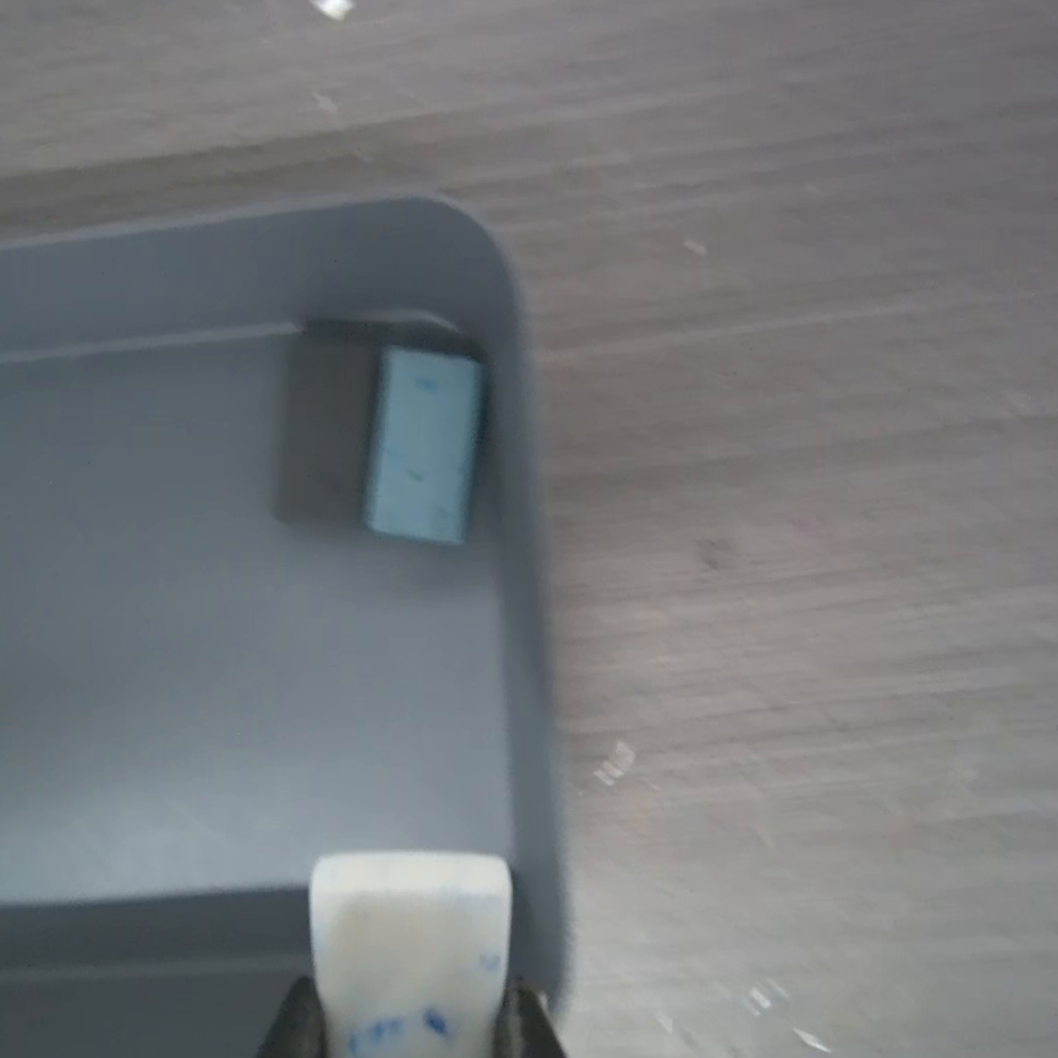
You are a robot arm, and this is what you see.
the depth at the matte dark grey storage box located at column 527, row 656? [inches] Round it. ~7 in
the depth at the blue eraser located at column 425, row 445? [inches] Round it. ~7 in
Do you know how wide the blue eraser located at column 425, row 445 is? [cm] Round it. ~3 cm
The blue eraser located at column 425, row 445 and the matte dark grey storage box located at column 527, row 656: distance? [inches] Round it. ~2 in
